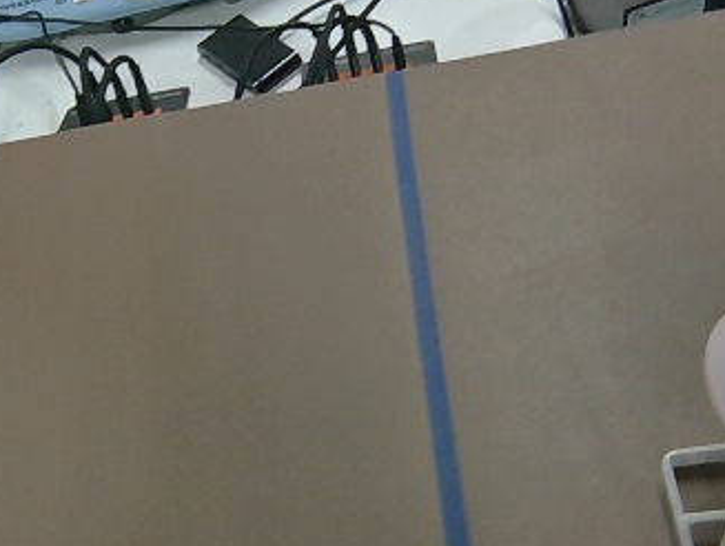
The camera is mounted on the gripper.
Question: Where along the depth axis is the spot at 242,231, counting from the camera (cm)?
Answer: 53.0 centimeters

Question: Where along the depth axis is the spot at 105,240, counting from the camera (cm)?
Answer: 54.0 centimeters

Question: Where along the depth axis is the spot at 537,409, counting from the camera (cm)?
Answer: 45.1 centimeters

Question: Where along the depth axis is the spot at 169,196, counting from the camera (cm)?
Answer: 54.9 centimeters

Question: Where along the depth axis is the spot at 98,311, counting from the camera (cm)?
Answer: 51.4 centimeters

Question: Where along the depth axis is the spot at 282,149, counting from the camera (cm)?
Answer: 55.7 centimeters

